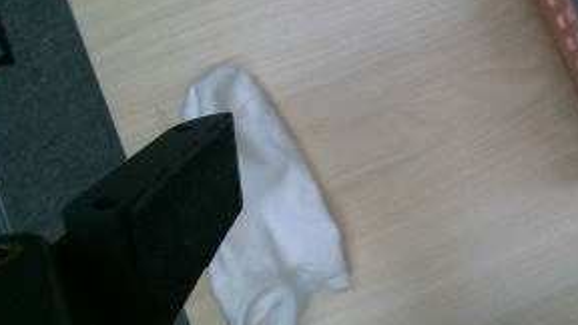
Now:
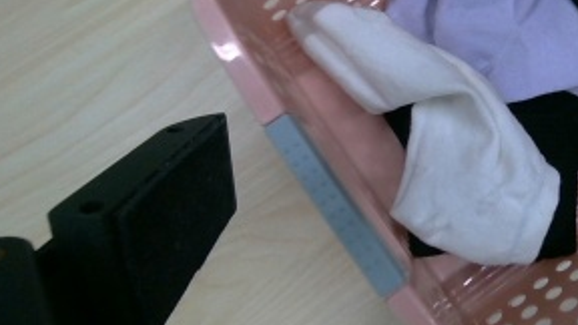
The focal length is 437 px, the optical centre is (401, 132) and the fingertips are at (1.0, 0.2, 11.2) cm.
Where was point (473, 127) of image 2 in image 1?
out of view
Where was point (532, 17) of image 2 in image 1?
out of view
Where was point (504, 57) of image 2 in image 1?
out of view
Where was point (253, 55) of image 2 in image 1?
out of view
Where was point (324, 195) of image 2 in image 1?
out of view
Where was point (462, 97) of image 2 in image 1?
out of view
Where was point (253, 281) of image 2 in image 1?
[456, 125]
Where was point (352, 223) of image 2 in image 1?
out of view
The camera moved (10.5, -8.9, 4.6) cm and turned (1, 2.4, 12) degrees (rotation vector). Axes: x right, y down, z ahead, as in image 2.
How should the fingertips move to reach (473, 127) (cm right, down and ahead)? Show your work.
Same point in image 1: out of view, so can't triangulate
Estimated depth ≈ 20.3 cm
Right of the camera = (x − centre x) × depth ÷ focal length = (473 − 401) × 20.3 ÷ 437 = 3.3 cm
Down from the camera = (y − centre y) × depth ÷ focal length = (127 − 132) × 20.3 ÷ 437 = -0.2 cm
Offset = (right, down, depth) − fingertips = (3.3, -0.2, 20.3) − (1.0, 0.2, 11.2) = (2.3, -0.4, 9.1) cm
Between the fingers? no
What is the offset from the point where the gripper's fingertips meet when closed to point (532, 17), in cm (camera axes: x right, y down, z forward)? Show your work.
Same point in image 1: out of view, so can't triangulate
Estimated depth ≈ 24.5 cm
Right of the camera = (x − centre x) × depth ÷ focal length = (532 − 401) × 24.5 ÷ 437 = 7.3 cm
Down from the camera = (y − centre y) × depth ÷ focal length = (17 − 132) × 24.5 ÷ 437 = -6.4 cm
Offset = (right, down, depth) − fingertips = (7.3, -6.4, 24.5) − (1.0, 0.2, 11.2) = (6.3, -6.6, 13.3) cm
Between the fingers? no
